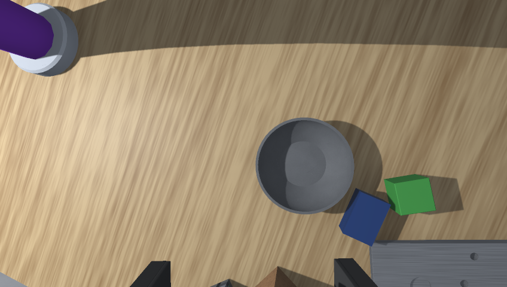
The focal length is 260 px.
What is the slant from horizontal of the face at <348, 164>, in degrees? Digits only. 68
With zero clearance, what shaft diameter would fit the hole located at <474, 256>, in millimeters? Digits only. 8
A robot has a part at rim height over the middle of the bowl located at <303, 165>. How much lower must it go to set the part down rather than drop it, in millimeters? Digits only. 26
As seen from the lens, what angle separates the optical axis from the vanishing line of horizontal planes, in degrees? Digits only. 81
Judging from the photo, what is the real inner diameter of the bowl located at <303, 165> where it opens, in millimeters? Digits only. 94
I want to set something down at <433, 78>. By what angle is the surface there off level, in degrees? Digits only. 0
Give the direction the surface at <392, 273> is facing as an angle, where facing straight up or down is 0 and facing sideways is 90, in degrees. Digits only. 0
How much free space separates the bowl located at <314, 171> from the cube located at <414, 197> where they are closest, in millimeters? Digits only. 38
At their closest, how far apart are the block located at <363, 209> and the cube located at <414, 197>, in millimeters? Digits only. 5
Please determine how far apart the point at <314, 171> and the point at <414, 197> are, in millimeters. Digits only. 97
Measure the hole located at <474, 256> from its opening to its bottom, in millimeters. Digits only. 5
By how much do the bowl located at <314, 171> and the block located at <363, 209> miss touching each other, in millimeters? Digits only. 14
